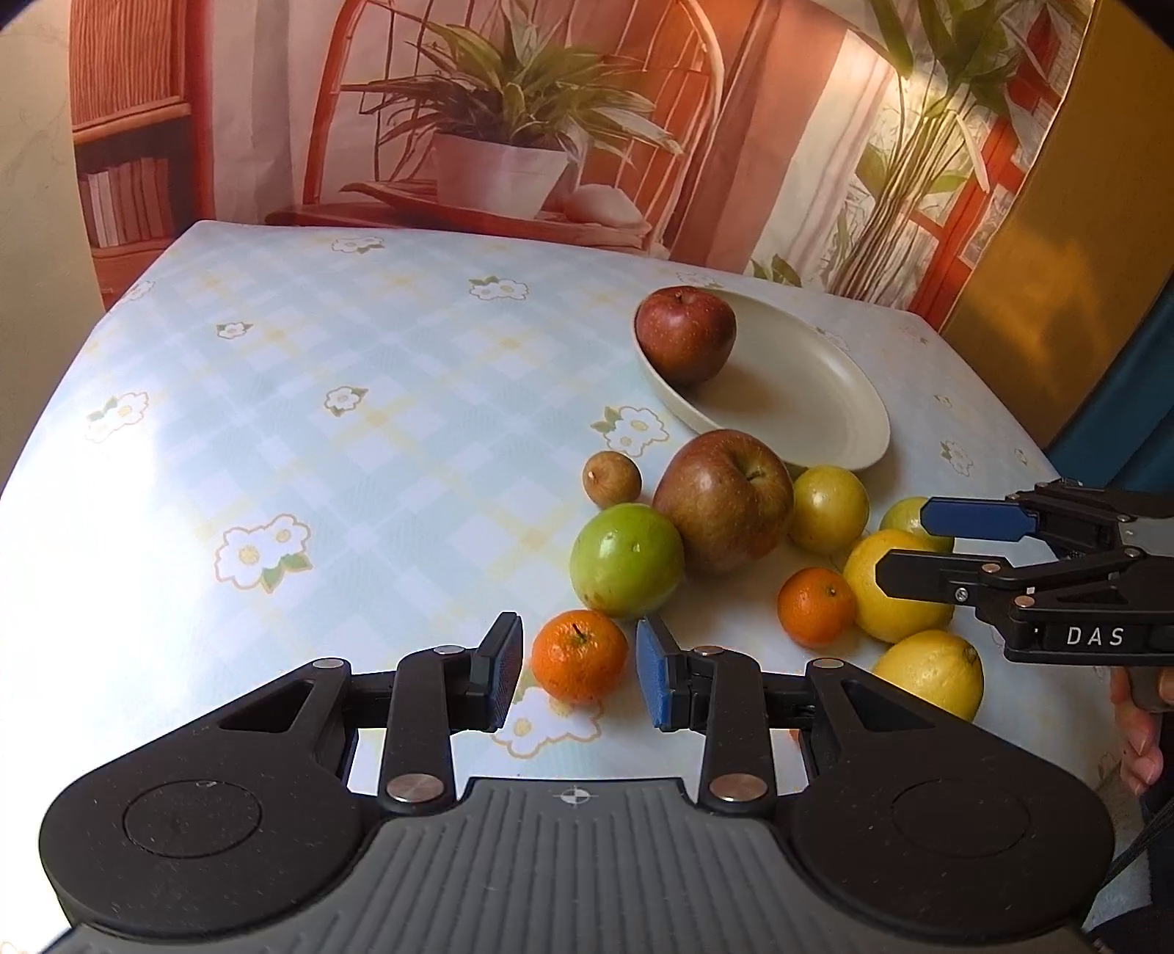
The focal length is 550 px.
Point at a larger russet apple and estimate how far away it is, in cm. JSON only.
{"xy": [723, 511], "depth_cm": 21.5}
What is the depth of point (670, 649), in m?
0.12
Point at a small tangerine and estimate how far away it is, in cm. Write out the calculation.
Position in the image: (580, 655)
Edge pixels: (555, 699), (603, 614)
Span in pixels = √((603 - 555)² + (699 - 614)²) = 98 px
Real span ≈ 3.6 cm
Depth = focal length × real span / span in pixels = 550 × 3.6 / 98 = 20.2 cm
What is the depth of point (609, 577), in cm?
20.1
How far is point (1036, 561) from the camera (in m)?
0.33
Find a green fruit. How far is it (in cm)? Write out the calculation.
Position in the image: (628, 560)
Edge pixels: (591, 608), (662, 515)
Span in pixels = √((662 - 591)² + (608 - 515)²) = 117 px
Real span ≈ 4.5 cm
Depth = focal length × real span / span in pixels = 550 × 4.5 / 117 = 21.2 cm
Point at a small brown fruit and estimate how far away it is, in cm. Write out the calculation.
Position in the image: (611, 479)
Edge pixels: (582, 484), (639, 471)
Span in pixels = √((639 - 582)² + (484 - 471)²) = 58 px
Real span ≈ 2.7 cm
Depth = focal length × real span / span in pixels = 550 × 2.7 / 58 = 25.6 cm
